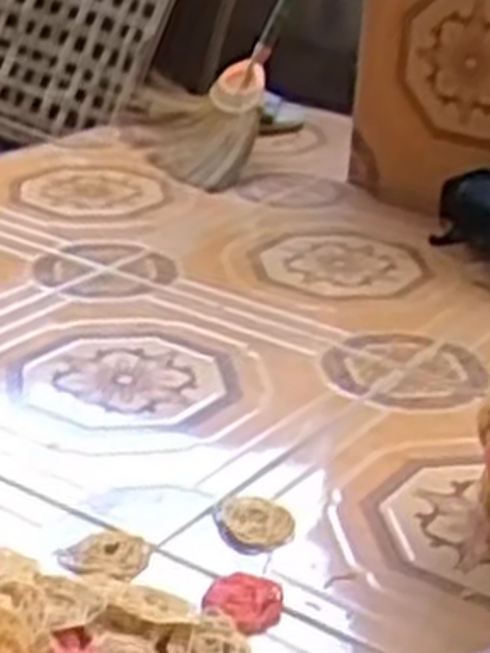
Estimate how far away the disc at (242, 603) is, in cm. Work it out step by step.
Opposite edges: (201, 603), (283, 603)
Physical span ≈ 5.8 cm
Apparent span = 283 − 201 = 82 px
Focal length ≈ 1230 px
Distance from the camera = focal length × physical span / apparent span = 1230 × 5.8 / 82 = 87.0 cm
